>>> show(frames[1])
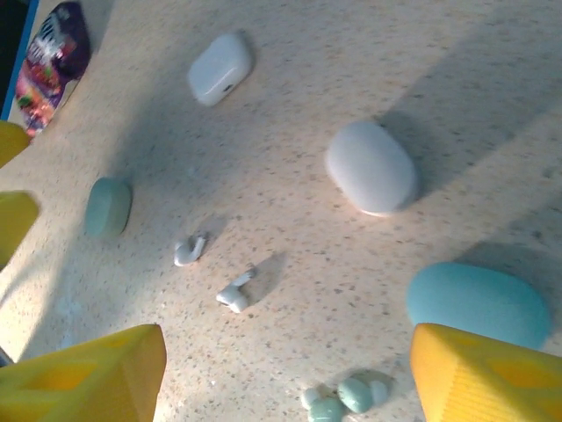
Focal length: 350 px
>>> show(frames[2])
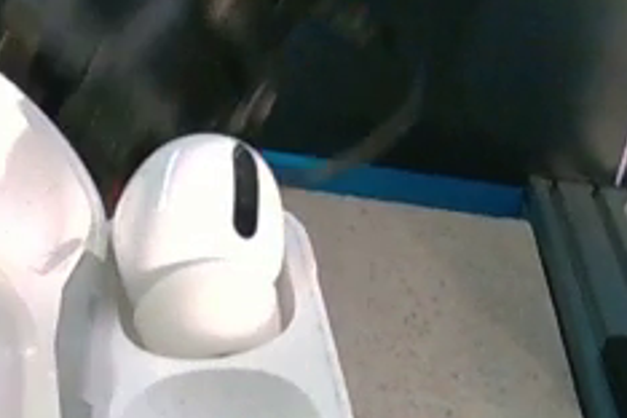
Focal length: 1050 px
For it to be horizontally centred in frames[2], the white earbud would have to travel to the right.
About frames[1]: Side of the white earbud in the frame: left.
